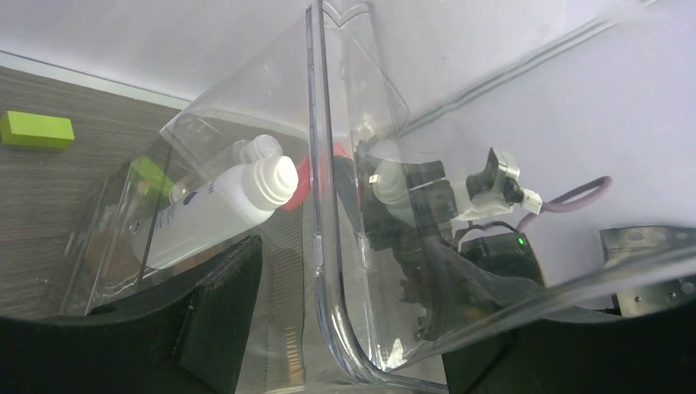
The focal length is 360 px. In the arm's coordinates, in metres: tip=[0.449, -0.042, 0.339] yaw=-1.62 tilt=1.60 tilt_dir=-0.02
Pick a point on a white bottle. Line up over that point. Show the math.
White bottle: pixel (235, 201)
Spot straight below the gripper: (47, 379)
Offset right in the image: about -0.003 m
Offset up in the image: about 0.072 m
Image right, in the arm's axes = (cos(yaw), sin(yaw)) = (cos(-1.62), sin(-1.62)) = (-0.049, -0.999)
Image up, in the arm's axes = (-sin(yaw), cos(yaw)) = (0.999, -0.049)
Move = offset right * image right + offset up * image up = -0.003 * (-0.049, -0.999) + 0.072 * (0.999, -0.049) = (0.072, -0.001) m
Target = tip + move = (0.449, -0.042) + (0.072, -0.001) = (0.521, -0.043) m
Length of the move = sqrt(0.072^2 + (-0.001)^2) = 0.072 m
Lined up already (within 0.02 m)? 0.072 >= 0.02, so no
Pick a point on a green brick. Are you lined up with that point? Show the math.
Green brick: pixel (27, 129)
Spot straight below the gripper: (47, 379)
Offset right in the image: about -0.125 m
Offset up in the image: about 0.187 m
Image right, in the arm's axes = (cos(yaw), sin(yaw)) = (cos(-1.62), sin(-1.62)) = (-0.049, -0.999)
Image up, in the arm's axes = (-sin(yaw), cos(yaw)) = (0.999, -0.049)
Move = offset right * image right + offset up * image up = -0.125 * (-0.049, -0.999) + 0.187 * (0.999, -0.049) = (0.193, 0.116) m
Target = tip + move = (0.449, -0.042) + (0.193, 0.116) = (0.642, 0.074) m
Length of the move = sqrt(0.193^2 + 0.116^2) = 0.225 m
Lined up (within 0.02 m)? 0.225 >= 0.02, so no
